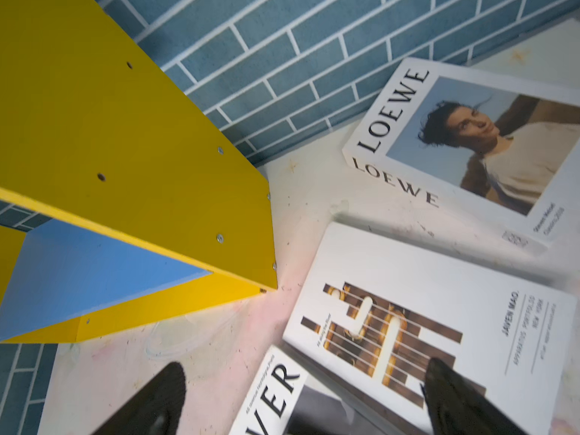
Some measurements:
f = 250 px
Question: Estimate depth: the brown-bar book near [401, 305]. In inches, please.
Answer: About 11.6 inches from the camera.

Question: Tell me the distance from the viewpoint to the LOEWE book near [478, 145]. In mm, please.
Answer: Around 307 millimetres.

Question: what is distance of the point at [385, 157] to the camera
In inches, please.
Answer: The camera is 14.2 inches from the point at [385, 157].

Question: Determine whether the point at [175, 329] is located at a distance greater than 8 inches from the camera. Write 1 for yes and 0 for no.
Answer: 1

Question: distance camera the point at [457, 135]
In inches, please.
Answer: The camera is 12.7 inches from the point at [457, 135].

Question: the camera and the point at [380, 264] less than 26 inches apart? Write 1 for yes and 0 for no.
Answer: 1

